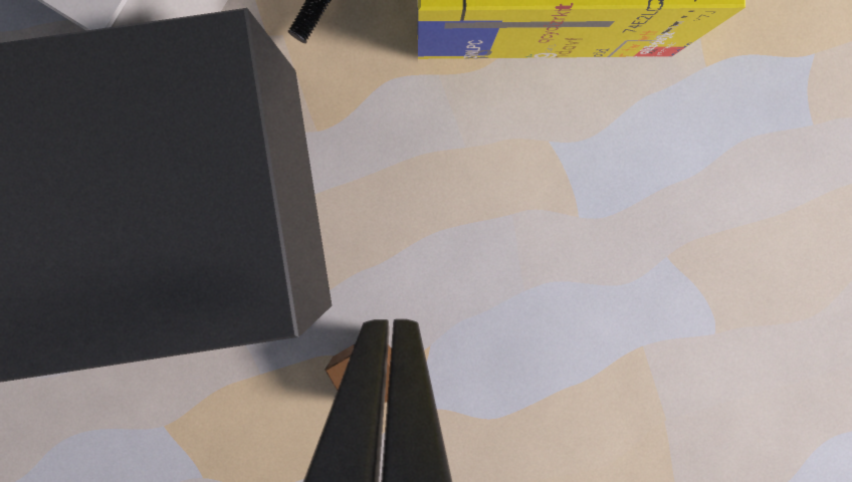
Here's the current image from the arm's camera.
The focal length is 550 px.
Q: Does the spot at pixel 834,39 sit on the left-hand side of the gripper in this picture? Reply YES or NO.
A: NO
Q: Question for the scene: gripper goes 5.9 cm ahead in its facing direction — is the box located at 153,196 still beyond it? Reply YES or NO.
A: NO
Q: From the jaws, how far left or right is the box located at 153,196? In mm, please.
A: Left 67 mm
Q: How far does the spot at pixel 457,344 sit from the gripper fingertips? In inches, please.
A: 3.7 in
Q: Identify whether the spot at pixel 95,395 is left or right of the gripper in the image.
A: Left
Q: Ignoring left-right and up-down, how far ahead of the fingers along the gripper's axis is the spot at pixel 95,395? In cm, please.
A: 4.2 cm
